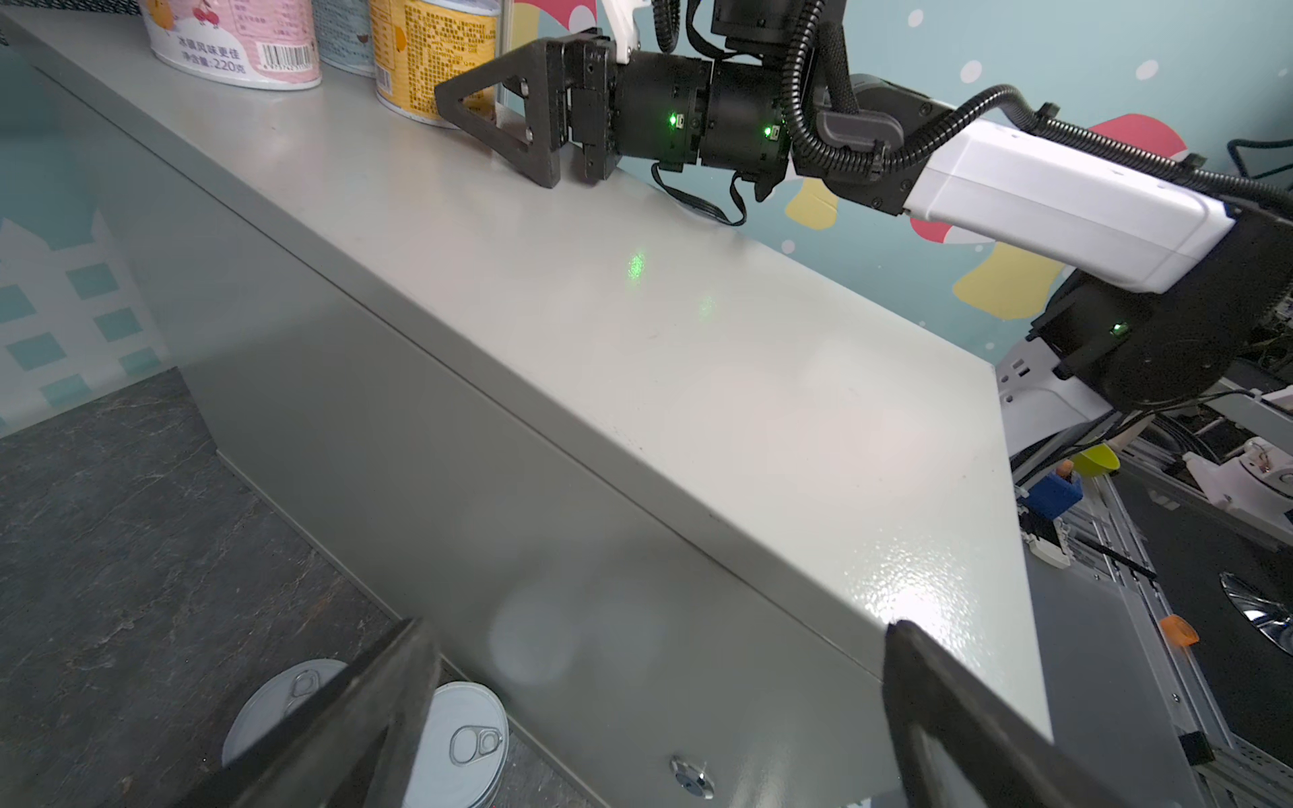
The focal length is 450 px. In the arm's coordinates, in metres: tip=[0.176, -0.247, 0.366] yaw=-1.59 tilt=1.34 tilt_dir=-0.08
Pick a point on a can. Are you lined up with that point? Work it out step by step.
Can: pixel (244, 43)
Going straight down, the gripper lands at: (639, 670)
Offset right in the picture ≈ -0.224 m
Offset up in the picture ≈ 0.254 m
Picture right, in the arm's axes = (cos(yaw), sin(yaw)) = (cos(-1.59), sin(-1.59)) = (-0.019, -1.000)
Picture up, in the arm's axes = (-sin(yaw), cos(yaw)) = (1.000, -0.019)
Move = offset right × picture right + offset up × picture up = -0.224 × (-0.019, -1.000) + 0.254 × (1.000, -0.019) = (0.258, 0.219) m
Goal = tip + move = (0.176, -0.247) + (0.258, 0.219) = (0.434, -0.028) m
Length of the move = √(0.258² + 0.219²) = 0.338 m
Lined up (within 0.02 m)? 0.338 ≥ 0.02, so no
